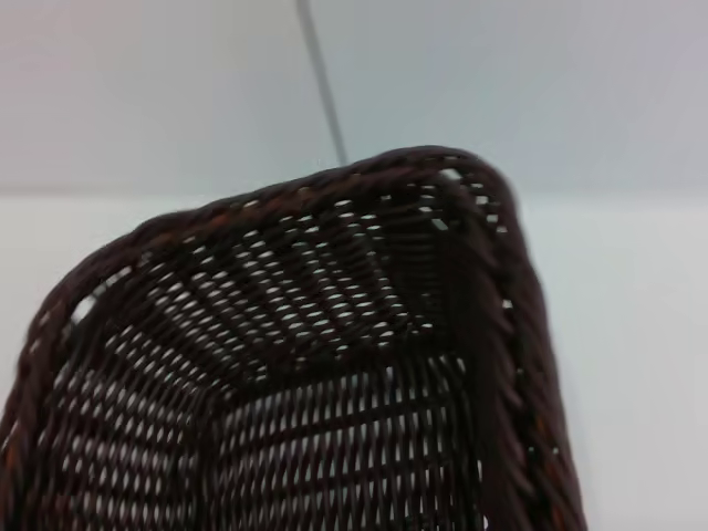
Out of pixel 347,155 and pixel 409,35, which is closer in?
pixel 409,35

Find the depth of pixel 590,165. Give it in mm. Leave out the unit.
401

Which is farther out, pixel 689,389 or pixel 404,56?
pixel 404,56

